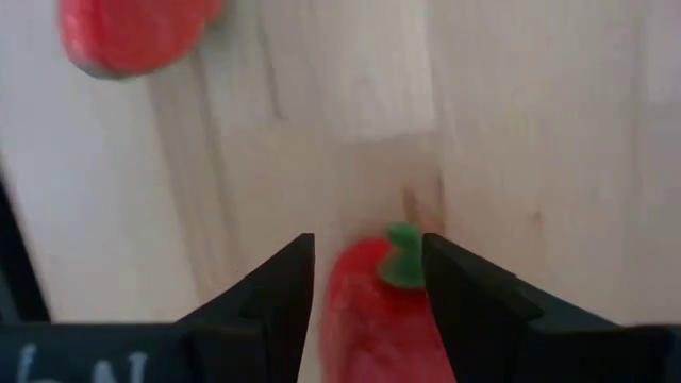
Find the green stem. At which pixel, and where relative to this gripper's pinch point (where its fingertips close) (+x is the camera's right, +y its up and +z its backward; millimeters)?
[402, 261], offset (13, -7, -18)

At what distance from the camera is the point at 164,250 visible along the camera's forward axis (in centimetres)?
14.7

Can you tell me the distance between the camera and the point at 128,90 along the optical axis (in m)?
0.137

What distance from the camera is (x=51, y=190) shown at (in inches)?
5.53

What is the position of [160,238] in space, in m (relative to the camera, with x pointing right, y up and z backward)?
(-0.076, -0.020, -0.146)

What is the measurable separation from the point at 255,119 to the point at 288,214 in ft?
0.138

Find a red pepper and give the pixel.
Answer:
(379, 303)

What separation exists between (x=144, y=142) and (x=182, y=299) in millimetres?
69

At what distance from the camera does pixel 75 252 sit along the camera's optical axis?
5.70 inches

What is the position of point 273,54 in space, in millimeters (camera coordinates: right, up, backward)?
(-26, 55, -140)

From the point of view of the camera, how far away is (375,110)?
0.147 m

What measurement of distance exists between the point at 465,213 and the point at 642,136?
0.092m

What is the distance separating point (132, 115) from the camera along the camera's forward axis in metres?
0.138

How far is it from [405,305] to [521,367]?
5.7 cm

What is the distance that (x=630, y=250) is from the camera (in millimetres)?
170

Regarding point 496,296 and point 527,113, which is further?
point 527,113

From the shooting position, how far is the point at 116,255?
14.6 cm

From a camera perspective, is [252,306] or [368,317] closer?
[252,306]

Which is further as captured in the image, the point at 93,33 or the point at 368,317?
the point at 368,317
